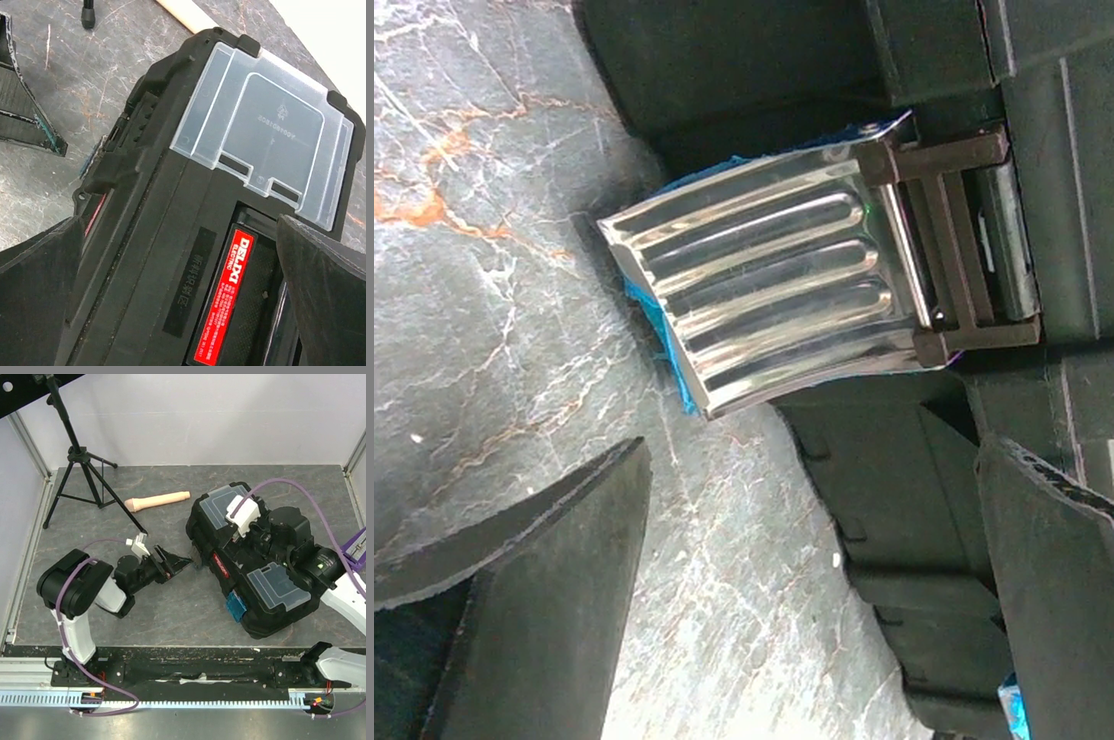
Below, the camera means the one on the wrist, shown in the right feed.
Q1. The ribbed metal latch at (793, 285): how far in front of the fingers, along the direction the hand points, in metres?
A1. 0.040

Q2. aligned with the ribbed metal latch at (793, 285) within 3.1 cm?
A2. Yes

